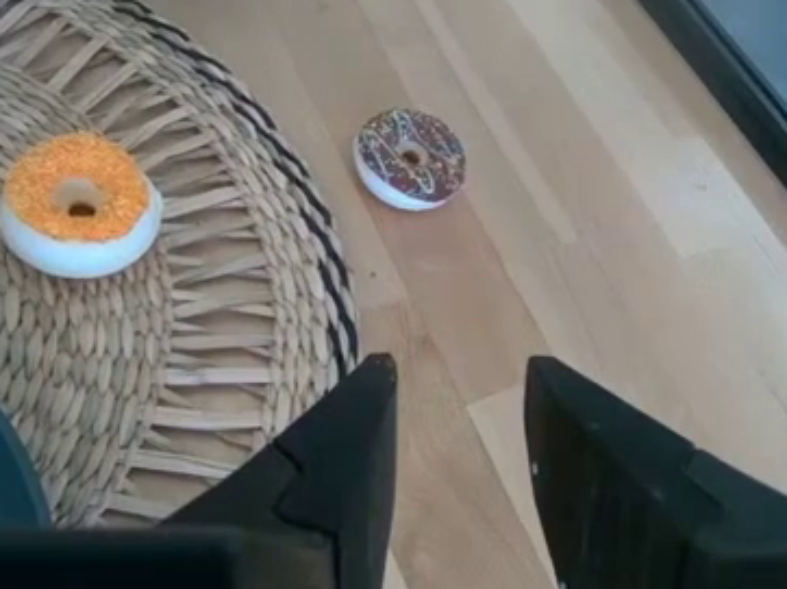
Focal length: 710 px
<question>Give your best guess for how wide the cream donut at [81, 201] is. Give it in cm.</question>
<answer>4.7 cm.</answer>
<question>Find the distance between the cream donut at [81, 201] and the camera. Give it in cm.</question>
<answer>22.9 cm.</answer>
